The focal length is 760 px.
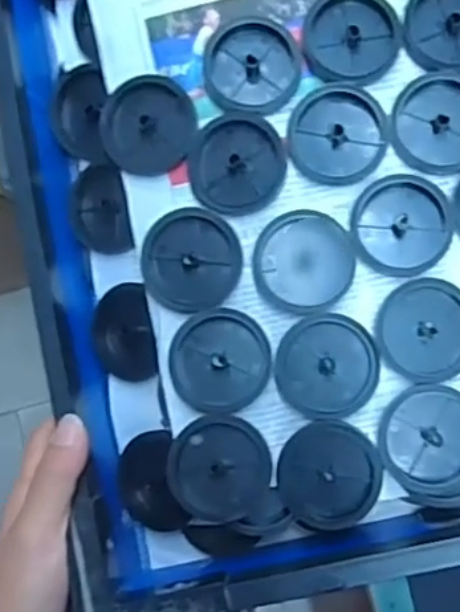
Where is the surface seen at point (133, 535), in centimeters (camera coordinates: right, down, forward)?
(-5.4, 13.1, 44.2)

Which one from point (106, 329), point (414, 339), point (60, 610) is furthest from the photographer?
point (106, 329)

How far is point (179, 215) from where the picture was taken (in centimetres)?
41.3

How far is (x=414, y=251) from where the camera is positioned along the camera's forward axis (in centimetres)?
39.6

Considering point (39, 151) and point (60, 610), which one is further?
point (39, 151)

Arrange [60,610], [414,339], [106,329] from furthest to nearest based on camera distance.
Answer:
[106,329]
[414,339]
[60,610]

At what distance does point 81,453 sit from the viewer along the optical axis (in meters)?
0.371

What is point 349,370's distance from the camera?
39.2 cm

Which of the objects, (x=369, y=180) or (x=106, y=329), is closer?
(x=369, y=180)

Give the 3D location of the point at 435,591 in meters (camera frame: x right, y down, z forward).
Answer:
(0.120, 0.166, 0.433)

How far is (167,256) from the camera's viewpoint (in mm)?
413

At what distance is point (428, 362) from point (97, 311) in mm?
189

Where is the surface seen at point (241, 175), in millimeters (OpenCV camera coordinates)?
(7, -71, 413)

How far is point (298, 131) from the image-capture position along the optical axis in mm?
408

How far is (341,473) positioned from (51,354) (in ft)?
0.520

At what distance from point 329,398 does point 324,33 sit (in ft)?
0.644

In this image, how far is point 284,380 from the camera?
399 mm

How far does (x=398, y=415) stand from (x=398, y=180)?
12.4 cm

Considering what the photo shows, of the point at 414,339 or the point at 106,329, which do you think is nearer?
the point at 414,339

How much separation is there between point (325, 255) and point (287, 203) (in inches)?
1.38

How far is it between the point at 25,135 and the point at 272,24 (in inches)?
5.73

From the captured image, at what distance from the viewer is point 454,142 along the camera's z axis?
397 millimetres

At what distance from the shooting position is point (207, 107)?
422mm
